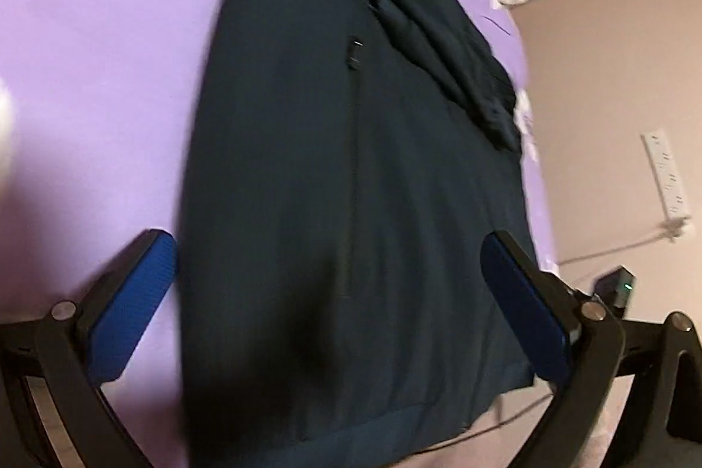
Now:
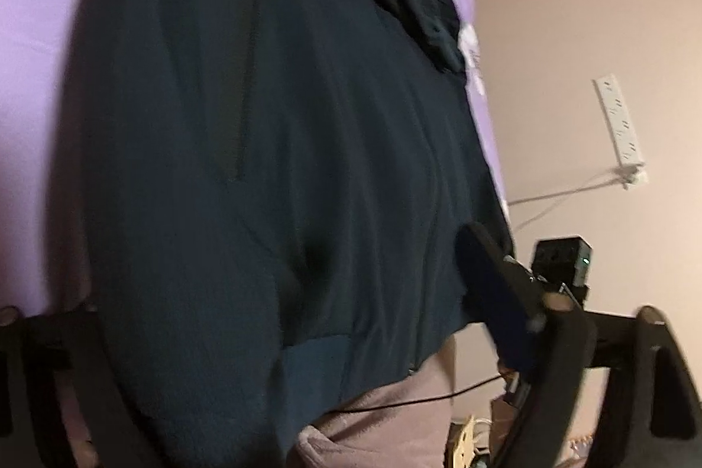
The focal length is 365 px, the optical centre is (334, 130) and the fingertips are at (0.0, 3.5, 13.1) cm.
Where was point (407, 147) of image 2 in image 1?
[474, 242]
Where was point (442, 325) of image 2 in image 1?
[493, 388]
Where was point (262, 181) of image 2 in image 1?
[367, 295]
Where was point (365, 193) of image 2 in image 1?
[441, 289]
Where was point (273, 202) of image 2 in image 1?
[375, 310]
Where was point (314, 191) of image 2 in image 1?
[404, 295]
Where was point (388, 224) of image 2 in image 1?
[458, 311]
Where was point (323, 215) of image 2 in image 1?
[410, 309]
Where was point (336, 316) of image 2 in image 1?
[413, 390]
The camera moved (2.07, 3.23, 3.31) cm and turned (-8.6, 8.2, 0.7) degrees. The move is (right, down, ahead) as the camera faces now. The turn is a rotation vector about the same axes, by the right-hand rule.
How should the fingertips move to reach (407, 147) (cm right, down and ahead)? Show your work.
Same point in image 1: (474, 242)
Lens distortion: too large to triangulate
Estimated depth ≈ 25.8 cm
Right of the camera = (x - centre x) * depth / focal length = (407 - 334) * 25.8 / 365 = 5.2 cm
Down from the camera = (y - centre y) * depth / focal length = (147 - 130) * 25.8 / 365 = 1.2 cm
From the fingertips = (right, down, depth) - fingertips = (5.2, 1.2, 25.8) - (0.0, 3.5, 13.1) = (5.2, -2.3, 12.7) cm
Is that point where the fingertips would close? no
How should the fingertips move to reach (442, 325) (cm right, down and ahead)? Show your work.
Same point in image 1: (493, 388)
Lens distortion: too large to triangulate
Estimated depth ≈ 26.9 cm
Right of the camera ≈ 9.2 cm
Down from the camera ≈ 16.7 cm
From the fingertips = (right, down, depth) - fingertips = (9.2, 16.7, 26.9) - (0.0, 3.5, 13.1) = (9.2, 13.2, 13.8) cm
Is that point where the fingertips would close? no
